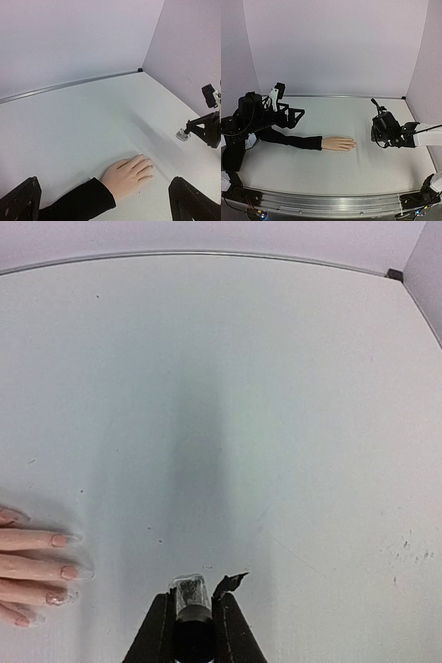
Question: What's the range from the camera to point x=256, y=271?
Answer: 0.395 m

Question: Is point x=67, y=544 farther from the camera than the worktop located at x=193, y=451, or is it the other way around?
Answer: the worktop located at x=193, y=451

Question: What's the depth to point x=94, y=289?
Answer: 0.359 m

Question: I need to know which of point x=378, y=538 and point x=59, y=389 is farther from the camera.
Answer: point x=59, y=389

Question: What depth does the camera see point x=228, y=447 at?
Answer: 0.266 m

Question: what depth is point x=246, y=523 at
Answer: 0.237 m

